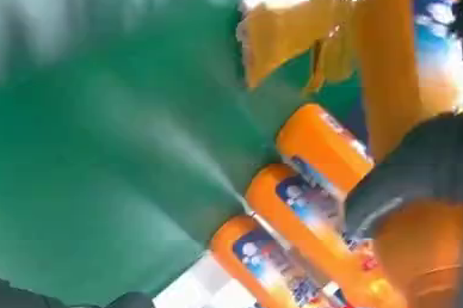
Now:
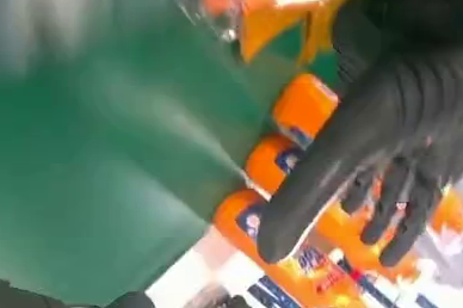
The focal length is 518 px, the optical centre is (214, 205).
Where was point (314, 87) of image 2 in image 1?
[319, 118]
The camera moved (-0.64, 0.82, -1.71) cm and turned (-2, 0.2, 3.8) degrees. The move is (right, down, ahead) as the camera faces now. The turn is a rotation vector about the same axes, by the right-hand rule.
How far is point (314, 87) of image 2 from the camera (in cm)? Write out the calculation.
In image 1: (319, 118)
Lens distortion: small
Corrected for the turn = (319, 118) rotated by (2, -0.2, -3.8) degrees = (311, 93)
Disparity in y = 93 − 87 = 6 px, too small to triangulate
Depth by eye ≈ 62.7 cm
